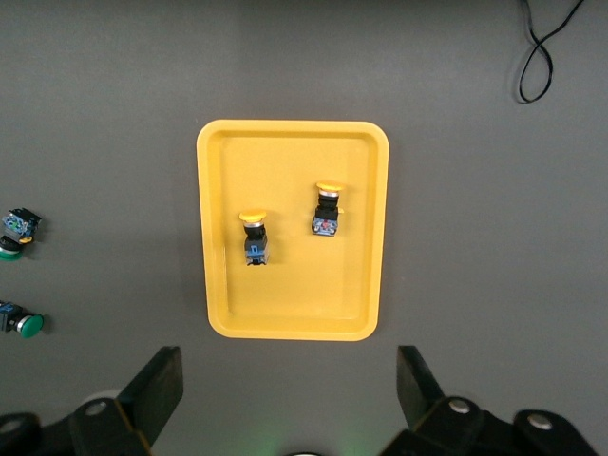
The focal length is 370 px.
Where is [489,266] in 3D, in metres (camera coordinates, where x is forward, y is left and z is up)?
(0.566, -0.283, -0.057)

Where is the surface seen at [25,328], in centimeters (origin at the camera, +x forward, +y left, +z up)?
(59.2, 45.8, -16.1)

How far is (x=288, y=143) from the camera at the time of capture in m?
0.53

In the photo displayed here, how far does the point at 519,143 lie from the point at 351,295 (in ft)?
1.08

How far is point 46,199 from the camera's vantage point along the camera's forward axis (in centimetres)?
57.0

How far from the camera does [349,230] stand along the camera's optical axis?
559 mm

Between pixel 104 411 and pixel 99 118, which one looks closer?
pixel 104 411

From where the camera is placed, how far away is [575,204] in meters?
0.54

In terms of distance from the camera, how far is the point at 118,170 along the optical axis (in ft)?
1.81

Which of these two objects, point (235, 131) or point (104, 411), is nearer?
point (104, 411)

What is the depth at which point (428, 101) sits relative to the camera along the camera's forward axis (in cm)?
50.7

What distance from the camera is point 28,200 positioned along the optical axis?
22.50 inches

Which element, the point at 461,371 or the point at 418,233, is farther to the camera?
the point at 461,371

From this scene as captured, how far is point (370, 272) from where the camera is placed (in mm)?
553

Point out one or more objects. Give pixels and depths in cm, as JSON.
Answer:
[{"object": "yellow tray", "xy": [205, 238], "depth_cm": 54.7}]

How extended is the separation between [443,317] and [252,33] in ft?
1.68

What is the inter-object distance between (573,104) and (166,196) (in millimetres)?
595

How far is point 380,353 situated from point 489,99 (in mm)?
424
